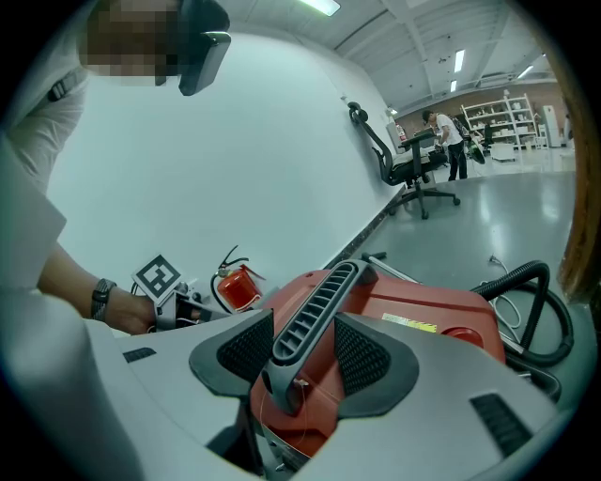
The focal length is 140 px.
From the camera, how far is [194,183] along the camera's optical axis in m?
0.478

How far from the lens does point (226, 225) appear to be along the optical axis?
560 mm

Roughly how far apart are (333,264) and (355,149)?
1013 millimetres

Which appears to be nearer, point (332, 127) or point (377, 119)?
point (332, 127)

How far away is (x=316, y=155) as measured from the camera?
83.5 cm

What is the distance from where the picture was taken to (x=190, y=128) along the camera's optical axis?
17.03 inches

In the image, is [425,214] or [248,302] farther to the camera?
[425,214]

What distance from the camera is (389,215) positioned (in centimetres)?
132.8

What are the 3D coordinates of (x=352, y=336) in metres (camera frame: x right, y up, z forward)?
(0.032, -0.061, 0.079)

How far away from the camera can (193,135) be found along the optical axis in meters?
0.449

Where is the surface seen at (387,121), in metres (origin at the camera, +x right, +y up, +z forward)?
(1.380, 1.950, 1.685)

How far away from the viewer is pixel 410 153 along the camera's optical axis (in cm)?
86.5

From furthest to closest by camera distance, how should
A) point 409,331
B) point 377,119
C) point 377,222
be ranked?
point 377,119 → point 377,222 → point 409,331

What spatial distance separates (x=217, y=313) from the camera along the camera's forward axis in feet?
0.667

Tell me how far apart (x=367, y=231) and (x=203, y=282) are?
1.167 m

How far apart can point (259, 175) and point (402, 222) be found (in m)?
1.182

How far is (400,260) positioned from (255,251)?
0.793 metres

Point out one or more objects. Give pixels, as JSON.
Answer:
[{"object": "black hose", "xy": [537, 299]}, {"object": "grey ribbed handle", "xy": [319, 295]}]
